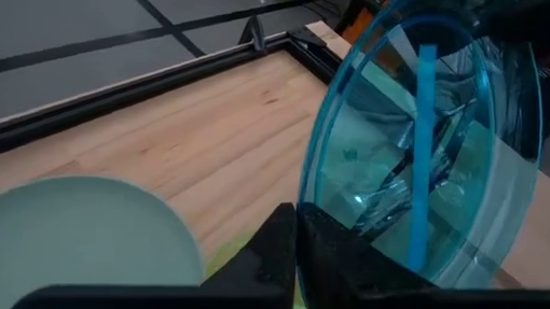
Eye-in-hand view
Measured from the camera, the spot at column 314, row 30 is 73.5 cm away.
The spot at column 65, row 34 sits 162.9 cm from the camera.
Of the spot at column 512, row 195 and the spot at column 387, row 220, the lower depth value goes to the spot at column 387, row 220.
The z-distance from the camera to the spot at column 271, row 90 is 55.3 cm.
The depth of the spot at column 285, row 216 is 9.4 cm.
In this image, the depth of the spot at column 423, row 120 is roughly 14.2 cm.
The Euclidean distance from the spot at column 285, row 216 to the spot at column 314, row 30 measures 70.3 cm.
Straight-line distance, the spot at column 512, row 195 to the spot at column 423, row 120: 7.8 cm.
